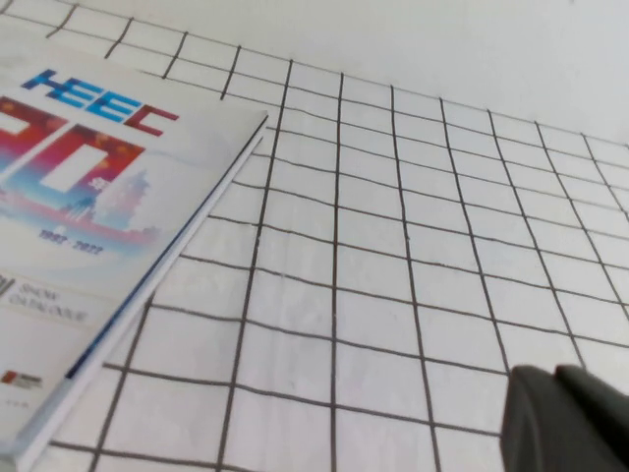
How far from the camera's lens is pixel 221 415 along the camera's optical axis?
0.257 meters

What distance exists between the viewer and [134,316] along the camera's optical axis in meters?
0.285

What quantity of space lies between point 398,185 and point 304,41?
192 mm

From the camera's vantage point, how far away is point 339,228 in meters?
0.379

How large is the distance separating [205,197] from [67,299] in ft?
0.363

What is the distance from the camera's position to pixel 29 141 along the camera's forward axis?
35.2cm

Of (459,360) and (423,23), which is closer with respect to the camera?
(459,360)

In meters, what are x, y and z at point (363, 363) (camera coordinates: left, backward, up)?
(-0.027, -0.299, -0.057)

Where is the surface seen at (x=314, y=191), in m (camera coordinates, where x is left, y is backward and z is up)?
(-0.003, -0.404, 0.042)

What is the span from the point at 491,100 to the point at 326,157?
21.8cm

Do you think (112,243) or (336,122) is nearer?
(112,243)

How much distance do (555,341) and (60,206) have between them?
0.289m

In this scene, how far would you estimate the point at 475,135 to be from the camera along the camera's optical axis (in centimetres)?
53.2

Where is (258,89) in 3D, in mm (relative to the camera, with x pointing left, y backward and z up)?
(42, -495, 136)

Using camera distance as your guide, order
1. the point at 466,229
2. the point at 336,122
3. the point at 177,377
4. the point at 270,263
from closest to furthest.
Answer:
the point at 177,377
the point at 270,263
the point at 466,229
the point at 336,122

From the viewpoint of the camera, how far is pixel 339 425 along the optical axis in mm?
268

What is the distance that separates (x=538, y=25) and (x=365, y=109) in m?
0.168

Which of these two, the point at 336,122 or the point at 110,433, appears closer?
the point at 110,433

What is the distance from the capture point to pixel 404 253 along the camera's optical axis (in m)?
0.377

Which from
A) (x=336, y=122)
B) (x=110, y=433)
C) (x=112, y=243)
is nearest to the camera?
(x=110, y=433)

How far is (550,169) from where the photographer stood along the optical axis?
518 mm

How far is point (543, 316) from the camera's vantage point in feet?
1.193

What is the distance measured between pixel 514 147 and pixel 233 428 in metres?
0.393
